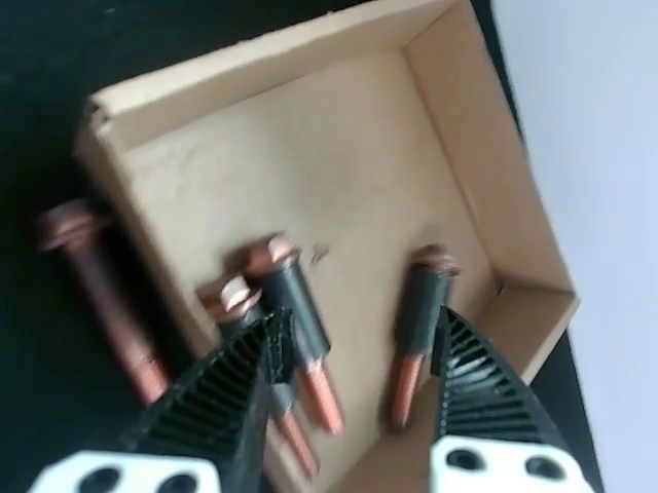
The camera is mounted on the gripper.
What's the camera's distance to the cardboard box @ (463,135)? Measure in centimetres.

Its depth is about 25.3 centimetres.

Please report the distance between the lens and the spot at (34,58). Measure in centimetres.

Roughly 15.3 centimetres from the viewpoint.

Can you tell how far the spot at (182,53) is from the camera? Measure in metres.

Roughly 0.185 metres from the viewpoint.

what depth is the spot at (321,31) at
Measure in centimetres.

Roughly 15.8 centimetres from the viewpoint.

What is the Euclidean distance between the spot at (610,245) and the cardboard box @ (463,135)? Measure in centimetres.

That's roughly 10.8 centimetres.

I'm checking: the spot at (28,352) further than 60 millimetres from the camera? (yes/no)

Yes.

